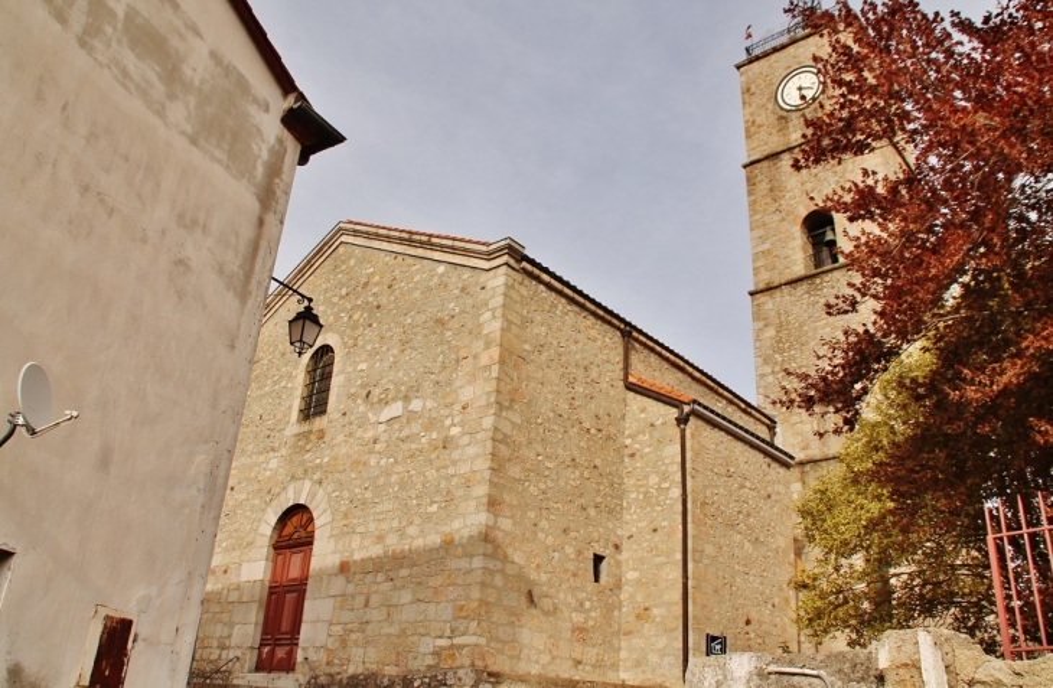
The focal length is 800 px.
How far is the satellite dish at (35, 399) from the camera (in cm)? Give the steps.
Opposite edges: (32, 362), (37, 428)
True size ≈ 36.8 cm
Size in the image = √((37 - 32)² + (428 - 362)²) = 66 px
Depth = focal length · true size / size in the image = 800 · 36.8 / 66 = 446.1 cm
